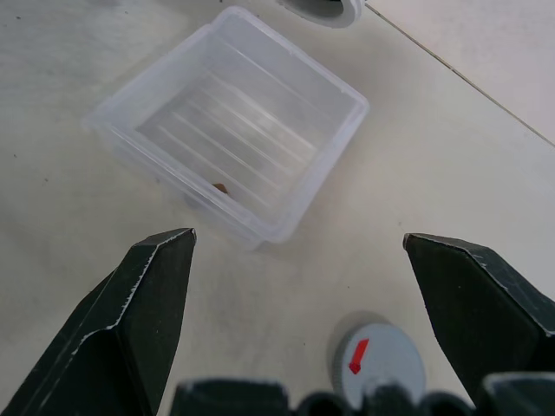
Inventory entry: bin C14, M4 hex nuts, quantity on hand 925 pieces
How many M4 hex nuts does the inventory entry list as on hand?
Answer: The entry lists 925 pieces on hand.
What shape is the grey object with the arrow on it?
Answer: It is round, like a disc or short cylinder.
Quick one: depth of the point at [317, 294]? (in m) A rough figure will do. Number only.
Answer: 0.17
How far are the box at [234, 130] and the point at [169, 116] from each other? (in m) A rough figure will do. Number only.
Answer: 0.04
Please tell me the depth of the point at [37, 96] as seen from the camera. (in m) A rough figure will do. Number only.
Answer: 0.16
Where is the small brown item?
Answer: In the clear plastic container
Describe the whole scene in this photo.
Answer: A clear plastic container with a small brown item in it sits on a pale, slightly dirty surface. A round grey object with a red arrow is near the bottom, and part of a white rounded object shows at the top edge. Dark gripper fingers reach in from the left and right.
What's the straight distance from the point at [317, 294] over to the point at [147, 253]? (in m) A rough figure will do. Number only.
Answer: 0.12
